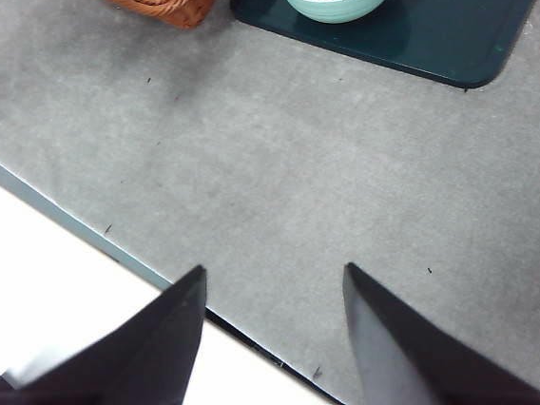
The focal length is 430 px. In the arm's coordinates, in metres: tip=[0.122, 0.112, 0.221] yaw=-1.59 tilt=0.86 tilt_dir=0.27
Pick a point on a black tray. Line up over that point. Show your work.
Black tray: pixel (448, 25)
Where the gripper would land: (362, 337)
Offset right in the image ~ 0.093 m
Offset up in the image ~ 0.251 m
Image right, in the arm's axes = (cos(yaw), sin(yaw)) = (cos(-1.59), sin(-1.59)) = (-0.019, -1.000)
Image up, in the arm's axes = (-sin(yaw), cos(yaw)) = (1.000, -0.019)
Move = offset right * image right + offset up * image up = 0.093 * (-0.019, -1.000) + 0.251 * (1.000, -0.019) = (0.249, -0.098) m
New position = tip + move = (0.122, 0.112) + (0.249, -0.098) = (0.371, 0.014) m
Distance to move = sqrt(0.249**2 + (-0.098)**2) = 0.268 m
Lined up before the move (within 0.02 m)? 0.268 >= 0.02, so no
